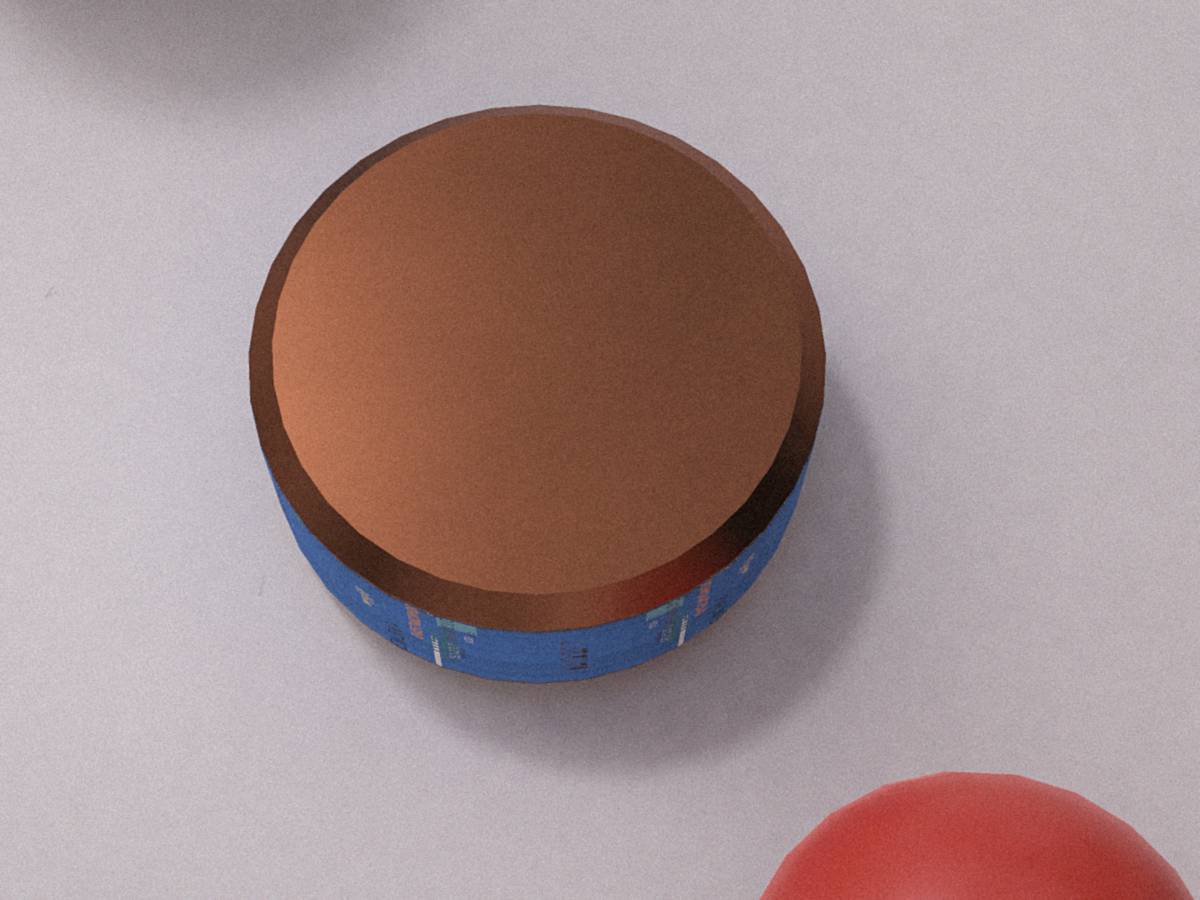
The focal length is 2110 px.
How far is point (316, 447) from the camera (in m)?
0.30
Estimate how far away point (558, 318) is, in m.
0.31
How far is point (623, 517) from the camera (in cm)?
29.7
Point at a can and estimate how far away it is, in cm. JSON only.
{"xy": [537, 391], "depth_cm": 30.4}
